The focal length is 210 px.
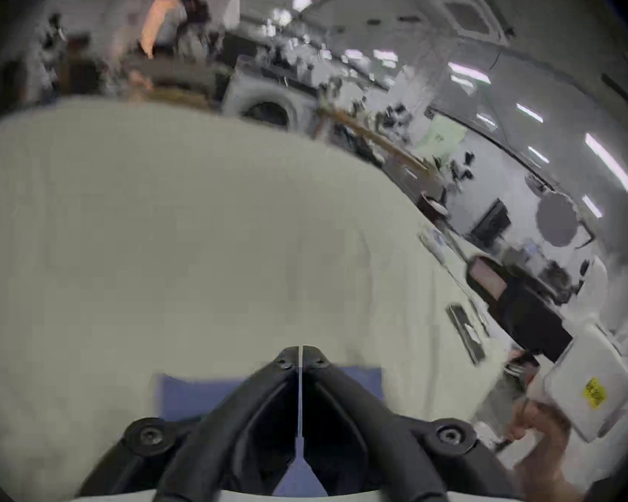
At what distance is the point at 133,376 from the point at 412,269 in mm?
558

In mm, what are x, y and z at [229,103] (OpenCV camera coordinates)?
(-522, -956, 1087)

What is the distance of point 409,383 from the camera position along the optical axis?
0.261m

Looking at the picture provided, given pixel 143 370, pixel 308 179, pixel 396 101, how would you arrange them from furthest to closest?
pixel 396 101
pixel 308 179
pixel 143 370

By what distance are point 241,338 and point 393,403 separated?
219mm

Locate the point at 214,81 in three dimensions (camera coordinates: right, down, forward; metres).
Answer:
(-0.687, -1.229, 1.102)

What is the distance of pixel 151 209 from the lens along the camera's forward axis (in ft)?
0.819

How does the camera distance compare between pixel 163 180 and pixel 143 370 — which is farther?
pixel 163 180

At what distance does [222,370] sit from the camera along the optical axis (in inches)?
6.86

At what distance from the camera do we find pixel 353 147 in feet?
14.354

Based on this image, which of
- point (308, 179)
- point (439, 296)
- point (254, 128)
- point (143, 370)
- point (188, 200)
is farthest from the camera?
point (254, 128)

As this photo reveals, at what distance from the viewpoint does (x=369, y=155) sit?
4083 millimetres

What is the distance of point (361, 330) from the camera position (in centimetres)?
29.4

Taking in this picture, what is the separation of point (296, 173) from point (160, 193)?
0.375 m

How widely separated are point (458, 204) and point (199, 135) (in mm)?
5111

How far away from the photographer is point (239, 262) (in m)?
0.275

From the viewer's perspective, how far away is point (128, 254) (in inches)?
7.56

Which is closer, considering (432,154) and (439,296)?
(439,296)

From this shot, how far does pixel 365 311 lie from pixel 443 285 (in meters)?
0.340

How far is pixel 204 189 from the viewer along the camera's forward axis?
0.339 m

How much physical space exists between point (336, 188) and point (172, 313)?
0.552 m

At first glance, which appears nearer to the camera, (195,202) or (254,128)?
(195,202)

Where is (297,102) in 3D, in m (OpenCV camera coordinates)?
(-0.094, -1.005, 1.220)
